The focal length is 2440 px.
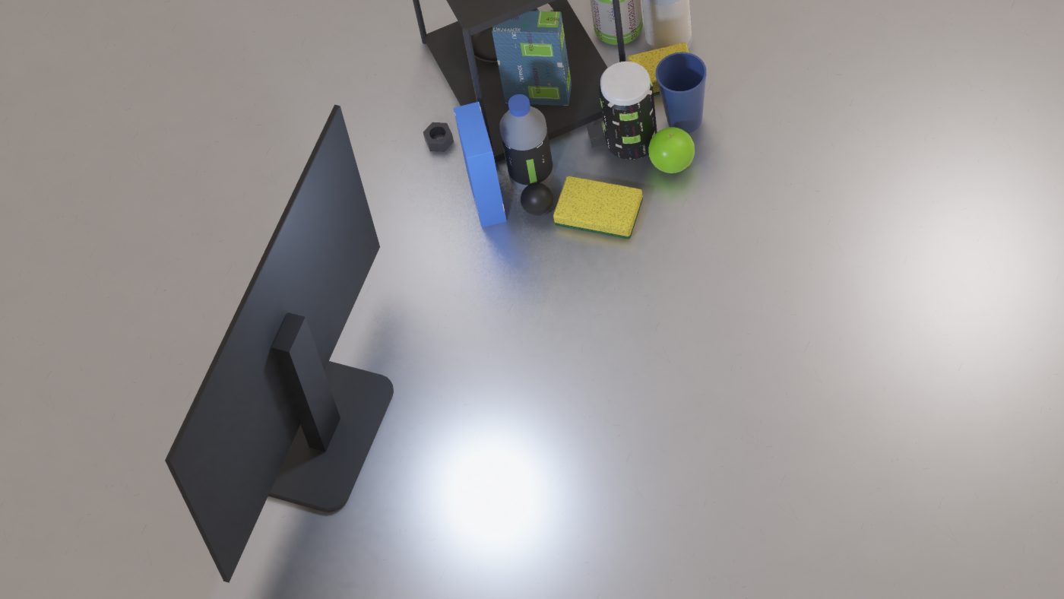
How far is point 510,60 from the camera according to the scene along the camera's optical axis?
3.53 meters

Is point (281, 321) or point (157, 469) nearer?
point (281, 321)

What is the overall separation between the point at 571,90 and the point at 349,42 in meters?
0.37

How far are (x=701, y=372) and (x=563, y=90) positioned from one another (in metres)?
0.50

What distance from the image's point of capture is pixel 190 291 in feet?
11.56

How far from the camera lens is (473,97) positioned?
11.931 ft

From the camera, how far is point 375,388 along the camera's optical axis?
3394mm

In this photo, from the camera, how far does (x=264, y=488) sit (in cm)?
322.8

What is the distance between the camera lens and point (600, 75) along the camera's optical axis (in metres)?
3.63

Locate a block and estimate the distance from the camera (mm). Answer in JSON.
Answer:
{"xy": [596, 135], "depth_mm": 3568}

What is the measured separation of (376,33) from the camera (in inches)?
147.29

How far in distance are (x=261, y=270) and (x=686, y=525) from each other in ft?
2.21

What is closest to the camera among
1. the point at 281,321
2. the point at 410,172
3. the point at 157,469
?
the point at 281,321

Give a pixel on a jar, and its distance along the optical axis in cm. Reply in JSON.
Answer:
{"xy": [628, 109], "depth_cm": 345.7}

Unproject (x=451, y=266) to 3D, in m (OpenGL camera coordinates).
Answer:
(-0.115, 0.048, -3.500)

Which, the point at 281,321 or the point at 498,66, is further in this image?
the point at 498,66

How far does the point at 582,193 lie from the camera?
3.52m

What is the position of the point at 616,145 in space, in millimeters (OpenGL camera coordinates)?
(123, 224, -3539)

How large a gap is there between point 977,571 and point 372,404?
85.6 centimetres
